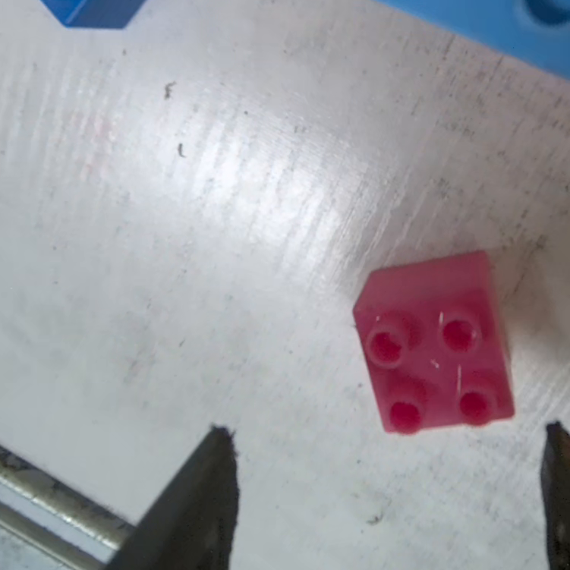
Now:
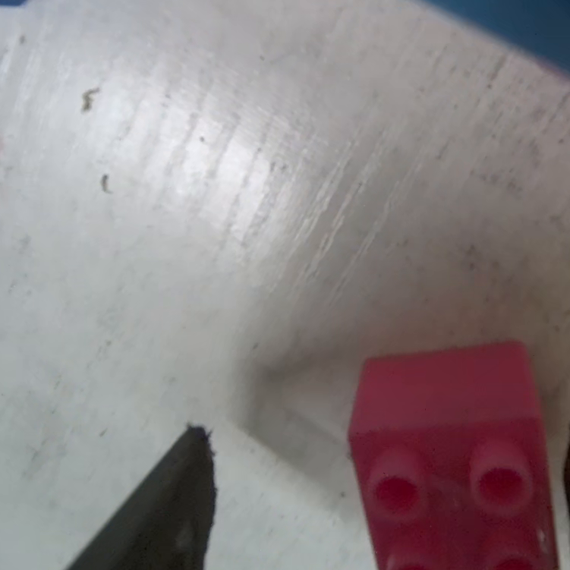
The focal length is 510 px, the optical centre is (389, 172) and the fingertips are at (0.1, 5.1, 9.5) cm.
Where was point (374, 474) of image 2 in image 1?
[371, 333]
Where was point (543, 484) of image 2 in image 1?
[491, 338]
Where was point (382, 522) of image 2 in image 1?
[378, 368]
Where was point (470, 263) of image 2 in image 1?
[441, 192]
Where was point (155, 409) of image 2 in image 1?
[219, 322]
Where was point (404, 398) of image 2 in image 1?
[394, 288]
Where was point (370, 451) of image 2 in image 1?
[368, 321]
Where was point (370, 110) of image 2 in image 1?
[361, 82]
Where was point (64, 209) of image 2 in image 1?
[153, 170]
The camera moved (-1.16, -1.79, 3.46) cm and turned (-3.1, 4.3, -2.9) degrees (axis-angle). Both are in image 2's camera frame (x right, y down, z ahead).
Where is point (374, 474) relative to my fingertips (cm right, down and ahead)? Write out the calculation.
Match in image 1: (371, 333)
Lens distortion: small
Without the rotation = (371, 333) rotated by (3.1, -4.3, 2.9) degrees = (326, 302)
Shift in y = 302 − 474 = -172 px
Pixels from centre = 302 − 172 = 130 px
Depth = (focal length × move down − pixels from centre × move ahead) ÷ shift = (510 × (-1.79) − 130 × 3.46) ÷ (-172) = (-912.9 − 449.8) ÷ (-172) = -1362.7 ÷ (-172) = 7.9 cm
Right of the camera ≈ -0.2 cm
Down from the camera ≈ 4.4 cm
Offset = (right, down, depth) − fingertips = (-0.2, 4.4, 7.9) − (0.1, 5.1, 9.5) = (-0.3, -0.7, -1.6) cm
Between the fingers? maybe
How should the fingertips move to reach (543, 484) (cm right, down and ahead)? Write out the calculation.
Match in image 1: (491, 338)
Lens distortion: small
Without the rotation = (491, 338) rotated by (3.1, -4.3, 2.9) degrees = (443, 310)
Shift in y = 310 − 484 = -174 px
Pixels from centre = 310 − 172 = 138 px
Depth = (focal length × move down − pixels from centre × move ahead) ÷ shift = (510 × (-1.79) − 138 × 3.46) ÷ (-174) = (-912.9 − 477.48) ÷ (-174) = -1390.38 ÷ (-174) = 8.0 cm
Right of the camera ≈ 2.4 cm
Down from the camera ≈ 4.6 cm
Offset = (right, down, depth) − fingertips = (2.4, 4.6, 8.0) − (0.1, 5.1, 9.5) = (2.3, -0.5, -1.5) cm
Between the fingers? maybe
